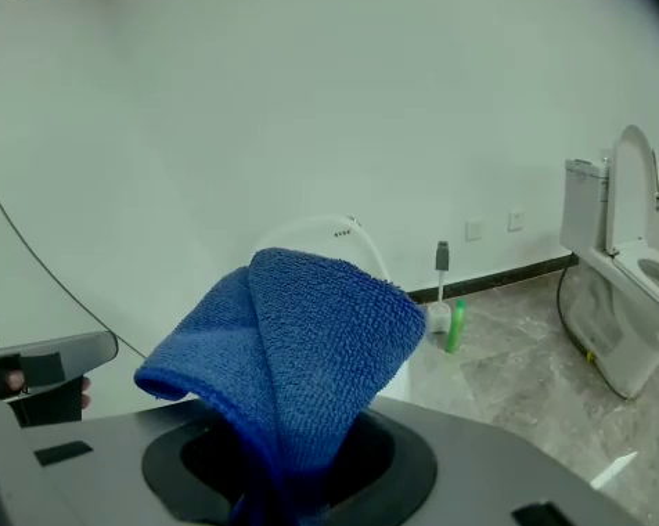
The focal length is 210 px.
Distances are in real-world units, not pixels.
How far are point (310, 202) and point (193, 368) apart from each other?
85.3 centimetres

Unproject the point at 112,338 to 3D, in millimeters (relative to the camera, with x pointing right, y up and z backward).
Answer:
(-168, -56, -104)

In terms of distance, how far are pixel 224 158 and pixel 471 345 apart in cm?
129.4

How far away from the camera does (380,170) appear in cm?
80.3

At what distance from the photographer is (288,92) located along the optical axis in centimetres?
67.3

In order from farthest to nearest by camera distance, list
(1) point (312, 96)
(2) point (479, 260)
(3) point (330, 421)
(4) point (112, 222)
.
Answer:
(2) point (479, 260) > (1) point (312, 96) > (4) point (112, 222) > (3) point (330, 421)

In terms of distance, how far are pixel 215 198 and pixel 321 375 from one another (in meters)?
0.985

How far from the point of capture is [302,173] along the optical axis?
0.807 meters

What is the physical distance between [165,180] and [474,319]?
157.0 centimetres

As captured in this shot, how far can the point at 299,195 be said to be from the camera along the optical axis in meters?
0.846

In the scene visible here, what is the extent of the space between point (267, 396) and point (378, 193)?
0.876m

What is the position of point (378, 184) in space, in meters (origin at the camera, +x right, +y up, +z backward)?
(0.199, 0.312, -0.826)

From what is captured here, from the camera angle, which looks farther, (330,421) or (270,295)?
(270,295)

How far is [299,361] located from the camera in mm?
64

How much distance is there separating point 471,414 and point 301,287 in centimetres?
83.5

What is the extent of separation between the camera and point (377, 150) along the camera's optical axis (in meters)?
0.768

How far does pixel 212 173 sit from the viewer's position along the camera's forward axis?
792 millimetres

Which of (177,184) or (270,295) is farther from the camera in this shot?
(177,184)

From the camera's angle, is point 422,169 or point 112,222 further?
point 422,169

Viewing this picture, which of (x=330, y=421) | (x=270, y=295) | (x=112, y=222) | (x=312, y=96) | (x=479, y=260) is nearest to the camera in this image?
(x=330, y=421)

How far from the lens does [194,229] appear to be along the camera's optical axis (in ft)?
2.935

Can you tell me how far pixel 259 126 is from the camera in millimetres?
724

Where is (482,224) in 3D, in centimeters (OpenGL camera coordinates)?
(70.7, 18.5, -88.5)
